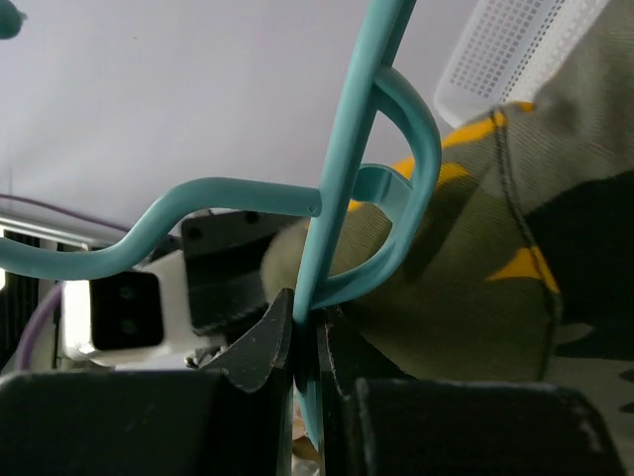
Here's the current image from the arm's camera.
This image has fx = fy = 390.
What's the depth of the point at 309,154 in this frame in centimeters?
80.6
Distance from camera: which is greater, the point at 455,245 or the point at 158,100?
point at 158,100
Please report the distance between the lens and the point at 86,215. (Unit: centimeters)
83.8
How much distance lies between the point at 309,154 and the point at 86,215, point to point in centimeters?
50.3
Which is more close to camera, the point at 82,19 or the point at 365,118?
point at 365,118
